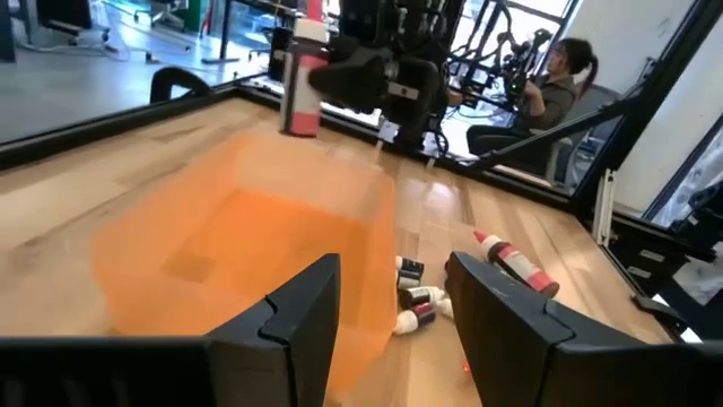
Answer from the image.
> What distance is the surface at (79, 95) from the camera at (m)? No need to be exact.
2.47
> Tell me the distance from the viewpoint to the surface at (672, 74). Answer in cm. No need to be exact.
60
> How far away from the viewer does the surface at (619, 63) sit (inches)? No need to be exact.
130
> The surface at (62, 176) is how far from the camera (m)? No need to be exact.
0.35
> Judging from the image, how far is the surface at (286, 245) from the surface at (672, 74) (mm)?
686
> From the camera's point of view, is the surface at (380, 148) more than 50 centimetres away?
Yes
